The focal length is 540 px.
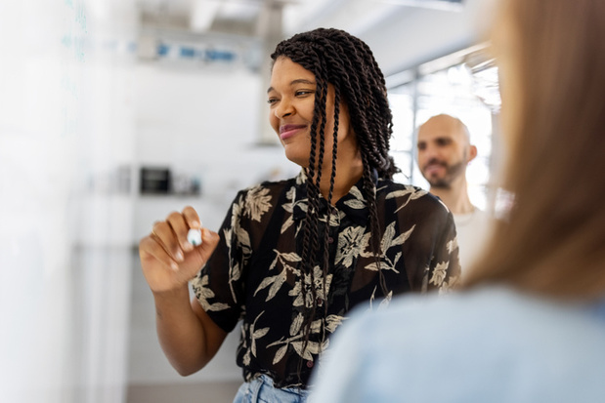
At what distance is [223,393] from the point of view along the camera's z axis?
276cm

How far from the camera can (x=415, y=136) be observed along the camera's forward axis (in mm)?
1268

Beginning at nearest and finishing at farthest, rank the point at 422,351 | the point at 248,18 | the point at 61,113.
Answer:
the point at 422,351 → the point at 61,113 → the point at 248,18

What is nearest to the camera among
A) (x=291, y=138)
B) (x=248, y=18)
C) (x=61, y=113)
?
(x=61, y=113)

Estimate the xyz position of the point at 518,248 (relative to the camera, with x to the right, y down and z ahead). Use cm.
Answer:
(13, 3, 32)

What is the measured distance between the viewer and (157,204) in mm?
7941

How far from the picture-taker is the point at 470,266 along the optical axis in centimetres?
35

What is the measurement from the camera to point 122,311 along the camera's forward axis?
8.76 feet

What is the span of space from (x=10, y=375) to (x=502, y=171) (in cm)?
59

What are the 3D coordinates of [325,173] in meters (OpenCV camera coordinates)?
(0.05, -0.06, 1.05)

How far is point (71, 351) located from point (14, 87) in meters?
0.59

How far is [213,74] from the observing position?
8141mm

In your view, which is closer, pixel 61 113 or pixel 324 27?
pixel 61 113

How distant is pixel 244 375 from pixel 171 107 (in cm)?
781

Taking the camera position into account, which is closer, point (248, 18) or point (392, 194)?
point (392, 194)

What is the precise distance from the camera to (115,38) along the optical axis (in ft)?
5.96

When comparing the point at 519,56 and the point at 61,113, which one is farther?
the point at 61,113

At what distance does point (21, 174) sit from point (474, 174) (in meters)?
0.93

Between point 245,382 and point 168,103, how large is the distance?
7.86 m

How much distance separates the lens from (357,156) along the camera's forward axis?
108 cm

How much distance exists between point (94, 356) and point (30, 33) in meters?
0.94

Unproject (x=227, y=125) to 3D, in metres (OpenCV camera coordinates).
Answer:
(-1.19, -1.20, 8.48)

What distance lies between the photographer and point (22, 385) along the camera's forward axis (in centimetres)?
68
